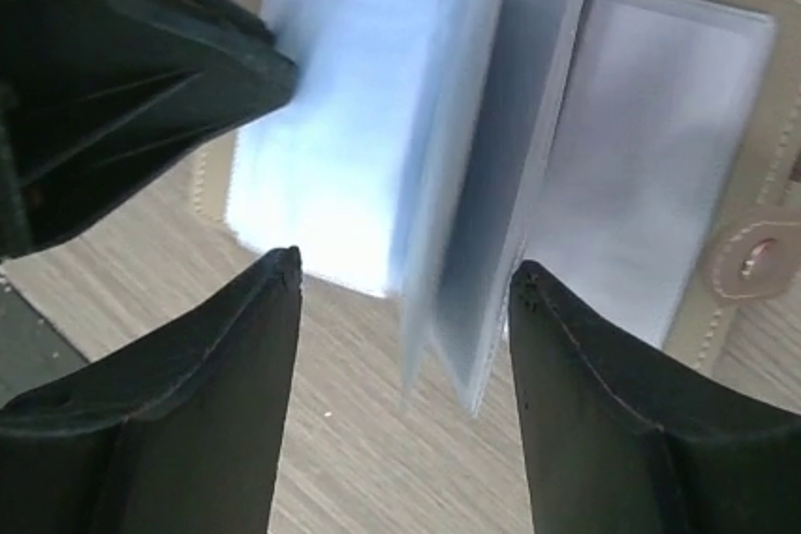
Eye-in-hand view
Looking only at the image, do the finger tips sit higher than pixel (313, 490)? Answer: Yes.
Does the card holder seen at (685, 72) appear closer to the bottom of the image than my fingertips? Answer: No.
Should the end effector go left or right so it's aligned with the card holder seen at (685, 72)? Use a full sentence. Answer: To bring the tool in line with the card holder seen at (685, 72), nudge it right.
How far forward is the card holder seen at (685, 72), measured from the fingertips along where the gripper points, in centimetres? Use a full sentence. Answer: The forward distance from the fingertips along the gripper's axis to the card holder seen at (685, 72) is 4.4 centimetres.
